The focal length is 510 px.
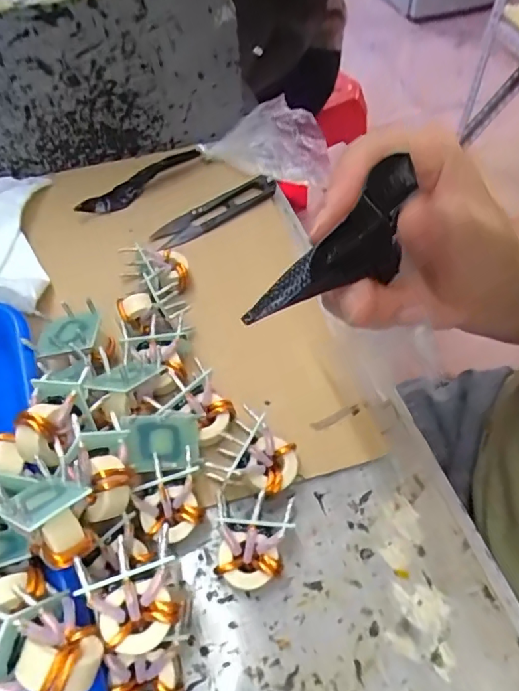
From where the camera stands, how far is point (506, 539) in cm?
32.1

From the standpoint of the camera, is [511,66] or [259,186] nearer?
[259,186]

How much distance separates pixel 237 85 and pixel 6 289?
0.246m

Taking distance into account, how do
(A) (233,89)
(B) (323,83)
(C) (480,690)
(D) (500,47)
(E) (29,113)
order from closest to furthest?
(C) (480,690)
(E) (29,113)
(A) (233,89)
(B) (323,83)
(D) (500,47)

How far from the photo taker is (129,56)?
1.226 feet

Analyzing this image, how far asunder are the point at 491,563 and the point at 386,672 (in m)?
0.072

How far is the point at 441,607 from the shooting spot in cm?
23.3

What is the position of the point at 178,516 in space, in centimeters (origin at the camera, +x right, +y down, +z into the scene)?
(-3.9, 8.2, 24.6)

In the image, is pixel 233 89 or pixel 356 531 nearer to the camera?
pixel 356 531

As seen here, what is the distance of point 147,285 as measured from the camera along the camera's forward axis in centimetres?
31.1

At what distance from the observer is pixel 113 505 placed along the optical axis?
0.732 ft

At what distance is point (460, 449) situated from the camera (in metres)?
0.396

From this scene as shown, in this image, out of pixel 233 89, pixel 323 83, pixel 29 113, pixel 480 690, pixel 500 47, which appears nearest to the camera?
pixel 480 690

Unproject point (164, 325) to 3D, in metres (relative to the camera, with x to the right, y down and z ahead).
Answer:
(-0.058, -0.012, 0.314)

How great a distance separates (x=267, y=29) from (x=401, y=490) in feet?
1.994

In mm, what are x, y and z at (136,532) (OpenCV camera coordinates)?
(-58, 88, 241)

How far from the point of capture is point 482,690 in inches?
8.41

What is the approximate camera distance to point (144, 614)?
20.0 cm

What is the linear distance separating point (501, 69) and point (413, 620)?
4.630 ft

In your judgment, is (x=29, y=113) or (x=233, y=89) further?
(x=233, y=89)

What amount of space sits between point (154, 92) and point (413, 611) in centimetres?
38.7

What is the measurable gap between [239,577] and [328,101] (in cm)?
85.9

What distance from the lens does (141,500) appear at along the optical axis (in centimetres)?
24.6
